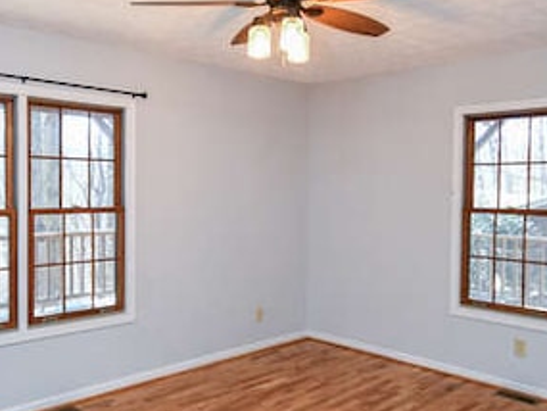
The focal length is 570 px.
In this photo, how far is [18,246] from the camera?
379 centimetres

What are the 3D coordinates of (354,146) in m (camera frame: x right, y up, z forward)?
(0.75, 0.55, 5.33)

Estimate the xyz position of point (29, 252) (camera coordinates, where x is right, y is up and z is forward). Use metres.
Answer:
(-1.64, -0.31, 3.86)

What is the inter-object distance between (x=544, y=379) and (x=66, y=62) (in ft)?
13.4

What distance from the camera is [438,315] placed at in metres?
4.76

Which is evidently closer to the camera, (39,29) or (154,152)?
(39,29)

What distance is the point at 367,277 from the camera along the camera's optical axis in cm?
528

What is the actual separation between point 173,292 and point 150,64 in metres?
1.82

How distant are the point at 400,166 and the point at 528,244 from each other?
48.4 inches

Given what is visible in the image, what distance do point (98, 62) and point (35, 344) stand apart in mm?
2009

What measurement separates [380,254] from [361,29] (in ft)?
9.22

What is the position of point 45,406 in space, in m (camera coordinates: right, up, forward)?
(-1.54, -1.35, 3.91)

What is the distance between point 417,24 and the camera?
353 cm

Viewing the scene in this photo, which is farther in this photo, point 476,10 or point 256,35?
point 476,10

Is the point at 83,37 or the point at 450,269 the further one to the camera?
the point at 450,269

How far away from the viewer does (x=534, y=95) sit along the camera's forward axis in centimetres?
416

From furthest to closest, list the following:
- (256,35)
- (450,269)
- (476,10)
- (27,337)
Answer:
(450,269) → (27,337) → (476,10) → (256,35)

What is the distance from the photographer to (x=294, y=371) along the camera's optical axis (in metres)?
4.73

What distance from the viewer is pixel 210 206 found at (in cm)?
489

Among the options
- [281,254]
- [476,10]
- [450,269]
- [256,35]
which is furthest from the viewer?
[281,254]

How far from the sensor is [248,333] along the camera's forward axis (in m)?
5.25

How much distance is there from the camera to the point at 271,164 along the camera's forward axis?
17.7 ft

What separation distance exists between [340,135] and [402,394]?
2.40 meters
